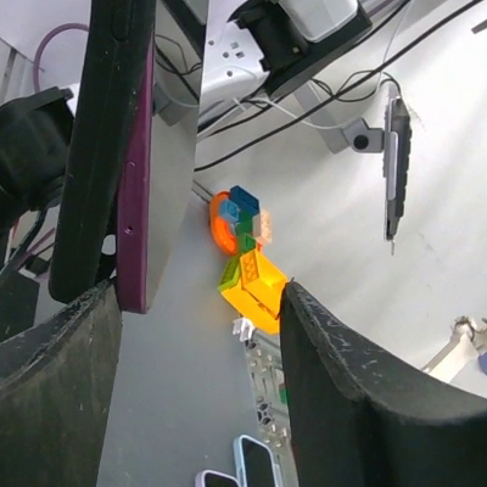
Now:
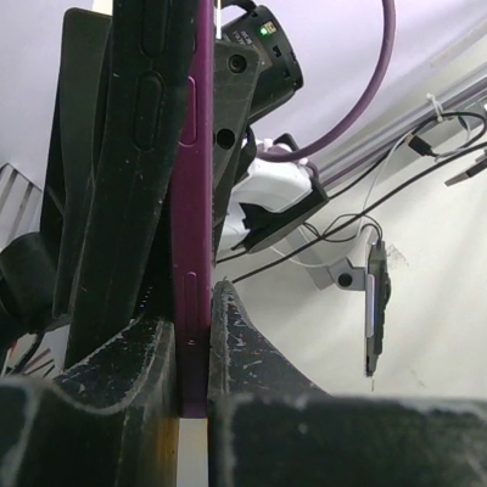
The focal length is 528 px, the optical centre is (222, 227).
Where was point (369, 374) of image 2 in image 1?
[389, 237]
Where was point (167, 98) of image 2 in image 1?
moved
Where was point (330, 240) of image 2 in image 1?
[344, 100]
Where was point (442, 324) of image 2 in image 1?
[454, 186]
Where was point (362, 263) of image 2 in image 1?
[379, 123]
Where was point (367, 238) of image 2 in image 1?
[386, 94]
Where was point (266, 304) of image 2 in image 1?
[274, 173]
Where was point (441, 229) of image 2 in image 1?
[461, 85]
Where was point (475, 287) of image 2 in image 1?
out of view
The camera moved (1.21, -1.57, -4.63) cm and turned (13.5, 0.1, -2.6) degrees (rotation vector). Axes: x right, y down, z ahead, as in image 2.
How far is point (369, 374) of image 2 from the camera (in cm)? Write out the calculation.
Match in image 1: (389, 237)
Lens distortion: small
With the camera's turn undone = (389, 237) rotated by (-13.5, -0.1, 2.6) degrees = (390, 372)
Disparity in x = 390 - 369 = 21 px
Pixels from centre = 390 - 222 = 168 px
Depth = (focal length * move right - pixels from centre * move ahead) / disparity = (528 * 1.21 - 168 * (-4.63)) / 21 = (638.88 - (-777.84)) / 21 = 1416.72 / 21 = 67.5 cm
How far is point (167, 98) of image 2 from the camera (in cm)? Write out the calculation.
Match in image 1: it moved, so can't triangulate
Depth: about 8.9 cm
